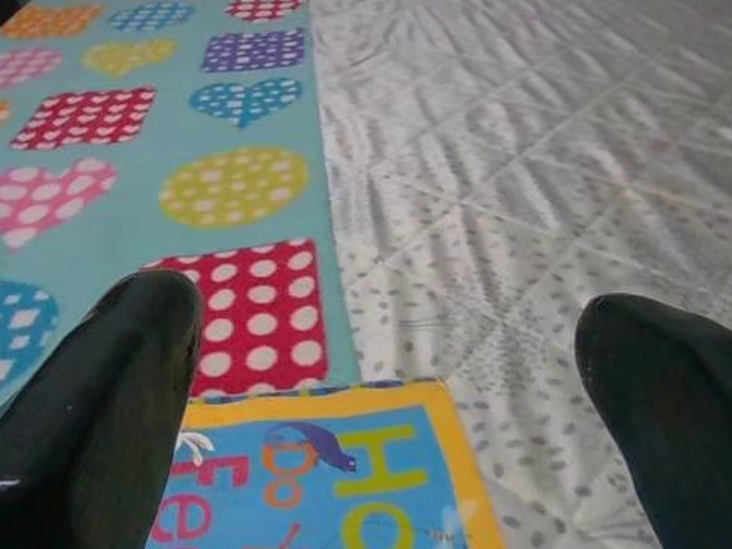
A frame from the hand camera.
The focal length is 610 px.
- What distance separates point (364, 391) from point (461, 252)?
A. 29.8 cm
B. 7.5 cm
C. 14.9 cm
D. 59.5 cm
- C
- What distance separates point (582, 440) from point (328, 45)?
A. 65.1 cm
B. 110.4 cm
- A
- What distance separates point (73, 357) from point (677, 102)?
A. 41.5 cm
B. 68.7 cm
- B
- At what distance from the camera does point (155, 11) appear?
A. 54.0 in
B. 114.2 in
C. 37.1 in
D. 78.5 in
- C
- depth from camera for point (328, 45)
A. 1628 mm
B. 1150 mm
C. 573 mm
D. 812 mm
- D
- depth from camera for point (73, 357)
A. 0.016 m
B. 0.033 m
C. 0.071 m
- C
